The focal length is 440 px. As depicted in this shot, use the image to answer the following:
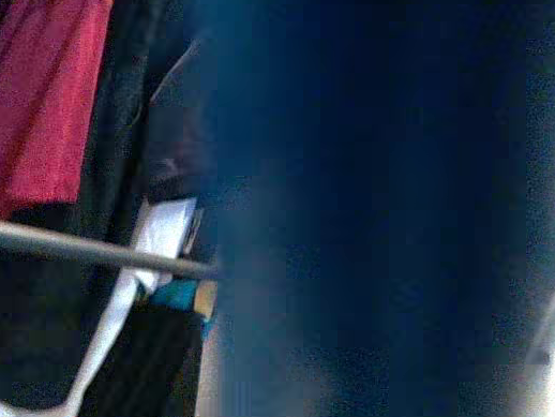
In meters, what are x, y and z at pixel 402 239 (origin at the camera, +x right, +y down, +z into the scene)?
(0.036, 0.009, 0.130)

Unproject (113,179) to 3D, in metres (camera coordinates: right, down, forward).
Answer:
(-0.188, -0.033, 0.493)

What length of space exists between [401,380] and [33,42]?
45.1cm

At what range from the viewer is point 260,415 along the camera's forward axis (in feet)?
0.298

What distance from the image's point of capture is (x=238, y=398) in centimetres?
9.4

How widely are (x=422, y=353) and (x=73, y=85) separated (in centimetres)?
42.8

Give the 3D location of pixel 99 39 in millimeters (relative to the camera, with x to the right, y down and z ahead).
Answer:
(-184, -174, 436)

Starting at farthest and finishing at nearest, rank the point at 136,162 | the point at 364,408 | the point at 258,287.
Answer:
the point at 136,162, the point at 258,287, the point at 364,408

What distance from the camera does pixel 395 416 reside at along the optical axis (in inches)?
3.22

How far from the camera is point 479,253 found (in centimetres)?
12.1

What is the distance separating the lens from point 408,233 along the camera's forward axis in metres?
0.130

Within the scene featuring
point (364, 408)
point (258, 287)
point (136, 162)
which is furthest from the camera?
point (136, 162)

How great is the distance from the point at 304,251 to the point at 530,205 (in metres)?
0.061

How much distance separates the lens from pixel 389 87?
125 millimetres

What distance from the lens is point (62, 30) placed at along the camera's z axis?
41.2cm

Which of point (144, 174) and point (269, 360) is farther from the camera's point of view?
point (144, 174)

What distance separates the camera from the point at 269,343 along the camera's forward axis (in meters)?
0.097

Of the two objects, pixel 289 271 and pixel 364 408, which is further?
pixel 289 271

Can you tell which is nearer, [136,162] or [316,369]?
[316,369]

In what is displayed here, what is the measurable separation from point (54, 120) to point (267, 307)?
0.389 metres

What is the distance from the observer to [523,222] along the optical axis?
4.84 inches

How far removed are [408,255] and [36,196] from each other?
15.04 inches
